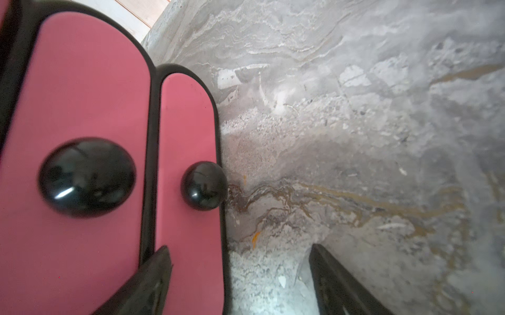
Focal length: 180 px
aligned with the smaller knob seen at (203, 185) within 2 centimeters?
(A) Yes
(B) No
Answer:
B
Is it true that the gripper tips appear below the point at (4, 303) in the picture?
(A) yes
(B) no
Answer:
B
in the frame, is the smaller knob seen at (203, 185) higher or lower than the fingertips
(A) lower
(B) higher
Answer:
B
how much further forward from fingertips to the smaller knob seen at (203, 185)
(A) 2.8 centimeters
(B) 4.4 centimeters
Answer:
A
